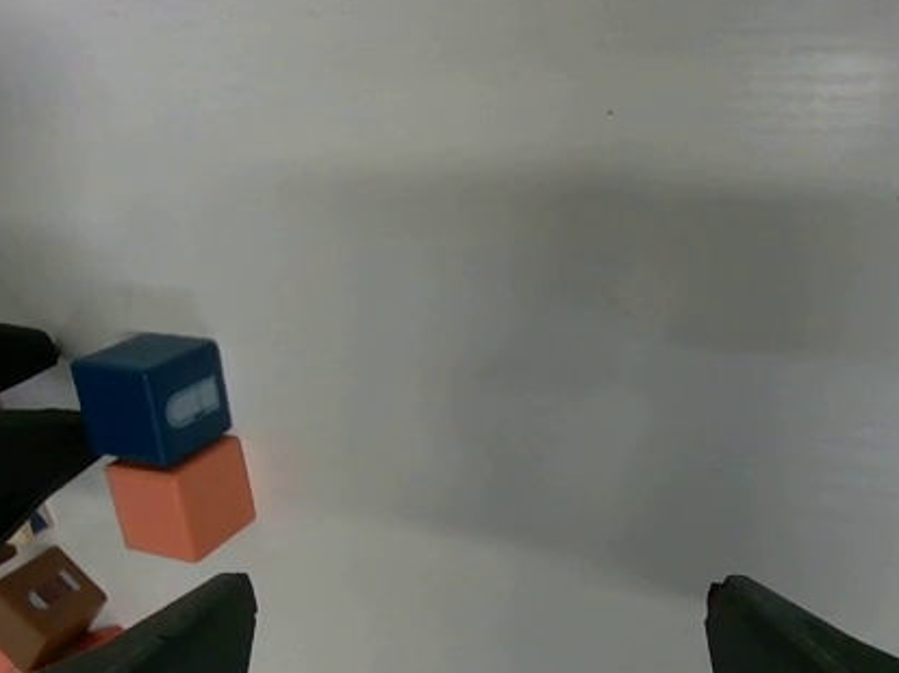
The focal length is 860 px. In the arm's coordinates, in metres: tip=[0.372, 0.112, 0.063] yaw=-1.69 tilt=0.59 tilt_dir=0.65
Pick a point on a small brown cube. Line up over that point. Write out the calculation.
Small brown cube: pixel (48, 600)
Where the gripper would land: (614, 429)
Gap right in the image ≈ -0.208 m
Gap up in the image ≈ -0.099 m
Image right, in the arm's axes = (cos(yaw), sin(yaw)) = (cos(-1.69), sin(-1.69)) = (-0.119, -0.993)
Image up, in the arm's axes = (-sin(yaw), cos(yaw)) = (0.993, -0.119)
Move = gap right × image right + gap up × image up = -0.208 × (-0.119, -0.993) + (-0.099) × (0.993, -0.119) = (-0.074, 0.218) m
Goal = tip + move = (0.372, 0.112) + (-0.074, 0.218) = (0.298, 0.330) m
Distance to move = √((-0.074)² + 0.218²) = 0.230 m
Lined up already (within 0.02 m)? 0.230 ≥ 0.02, so no
